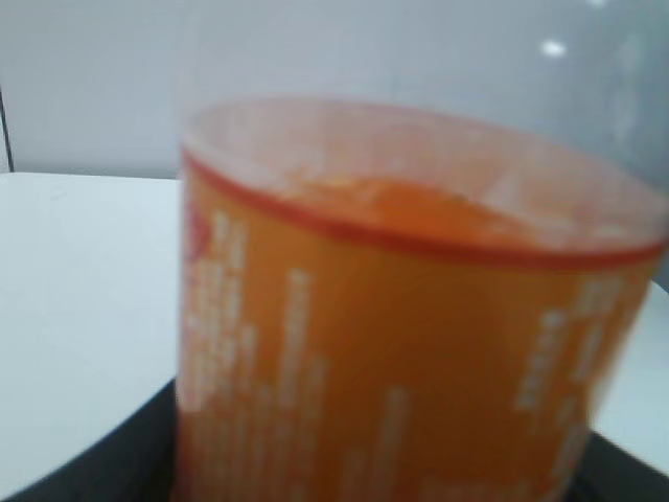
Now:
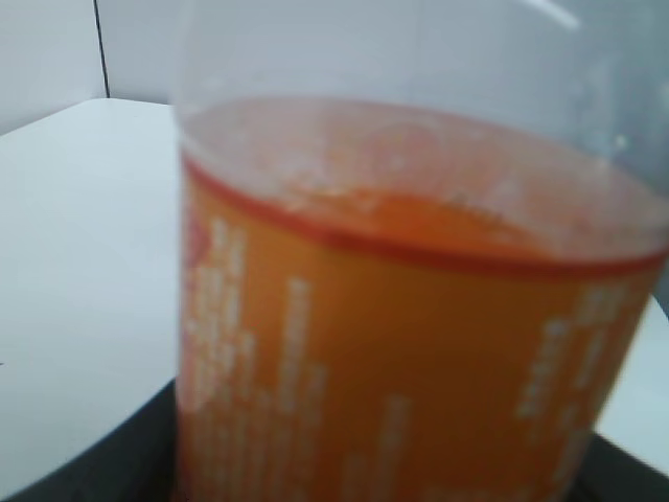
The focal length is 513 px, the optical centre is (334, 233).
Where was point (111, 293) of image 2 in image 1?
out of view
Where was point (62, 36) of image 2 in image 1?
out of view
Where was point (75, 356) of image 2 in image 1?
out of view
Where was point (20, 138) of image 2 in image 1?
out of view
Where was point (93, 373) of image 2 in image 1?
out of view
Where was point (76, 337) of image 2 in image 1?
out of view
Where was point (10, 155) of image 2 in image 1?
out of view
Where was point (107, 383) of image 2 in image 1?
out of view
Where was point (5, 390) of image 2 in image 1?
out of view
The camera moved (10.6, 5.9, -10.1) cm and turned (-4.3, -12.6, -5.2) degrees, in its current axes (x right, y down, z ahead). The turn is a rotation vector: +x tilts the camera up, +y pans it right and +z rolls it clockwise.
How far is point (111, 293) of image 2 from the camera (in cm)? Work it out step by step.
In image 1: out of view, so can't triangulate
Depth: about 32.9 cm
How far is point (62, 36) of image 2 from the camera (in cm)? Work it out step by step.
In image 1: out of view, so can't triangulate
Depth: about 60.8 cm
